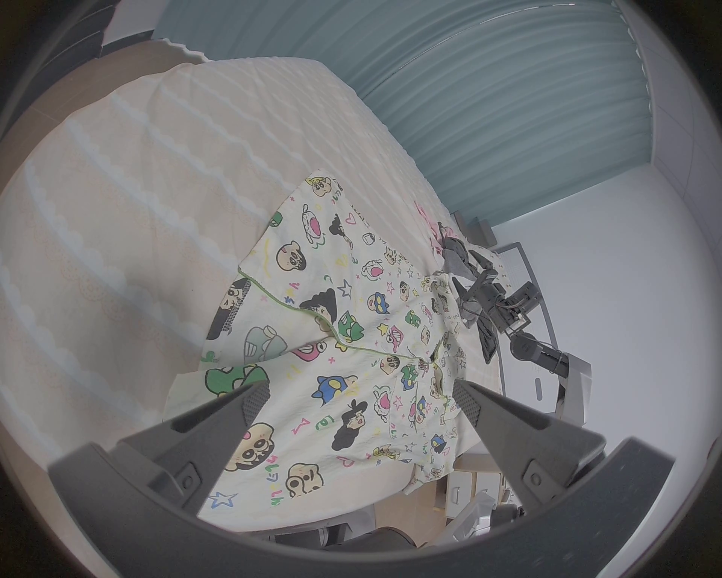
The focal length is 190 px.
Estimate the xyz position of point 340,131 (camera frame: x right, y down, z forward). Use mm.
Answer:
(-52, -441, 455)

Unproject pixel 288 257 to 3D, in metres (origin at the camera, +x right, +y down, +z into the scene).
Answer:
(-0.083, -0.036, 0.219)

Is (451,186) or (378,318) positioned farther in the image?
(451,186)

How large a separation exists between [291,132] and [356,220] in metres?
0.22

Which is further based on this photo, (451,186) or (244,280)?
(451,186)

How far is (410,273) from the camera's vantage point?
0.45 metres

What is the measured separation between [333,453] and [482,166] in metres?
1.89

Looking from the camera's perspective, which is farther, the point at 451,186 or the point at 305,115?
the point at 451,186

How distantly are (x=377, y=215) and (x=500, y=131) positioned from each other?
145.9cm

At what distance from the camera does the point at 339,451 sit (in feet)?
0.60

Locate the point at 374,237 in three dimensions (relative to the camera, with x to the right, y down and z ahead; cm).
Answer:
(3.0, -10.0, 37.4)

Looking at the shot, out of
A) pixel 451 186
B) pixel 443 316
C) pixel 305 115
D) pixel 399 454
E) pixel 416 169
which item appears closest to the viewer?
pixel 399 454

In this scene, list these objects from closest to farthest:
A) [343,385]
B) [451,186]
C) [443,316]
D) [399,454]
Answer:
[343,385] → [399,454] → [443,316] → [451,186]

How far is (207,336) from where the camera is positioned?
13.7 cm

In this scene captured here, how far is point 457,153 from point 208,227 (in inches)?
65.92

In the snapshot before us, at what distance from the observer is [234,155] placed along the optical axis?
20.1cm

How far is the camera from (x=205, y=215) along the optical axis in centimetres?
16.2

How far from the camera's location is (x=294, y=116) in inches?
12.78

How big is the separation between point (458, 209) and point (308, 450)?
6.836ft

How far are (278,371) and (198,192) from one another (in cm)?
20.5

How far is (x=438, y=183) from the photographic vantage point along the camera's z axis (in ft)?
4.82

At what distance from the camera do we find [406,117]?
1.02m

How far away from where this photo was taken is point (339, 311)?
0.25 m
